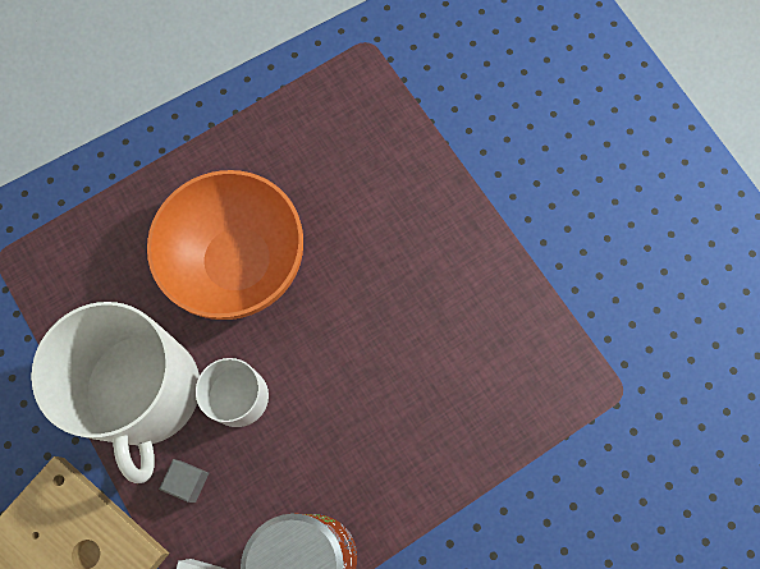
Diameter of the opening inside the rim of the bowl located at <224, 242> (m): 0.119
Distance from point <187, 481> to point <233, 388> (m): 0.083
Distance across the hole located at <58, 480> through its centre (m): 0.009
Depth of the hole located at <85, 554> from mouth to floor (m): 0.015
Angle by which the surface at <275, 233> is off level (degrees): 36
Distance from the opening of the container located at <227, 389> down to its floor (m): 0.037
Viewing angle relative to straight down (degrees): 17
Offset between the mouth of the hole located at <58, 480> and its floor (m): 0.017
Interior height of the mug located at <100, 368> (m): 0.088
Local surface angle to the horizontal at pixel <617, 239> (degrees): 0
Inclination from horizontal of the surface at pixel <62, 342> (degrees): 89
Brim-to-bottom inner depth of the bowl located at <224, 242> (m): 0.044
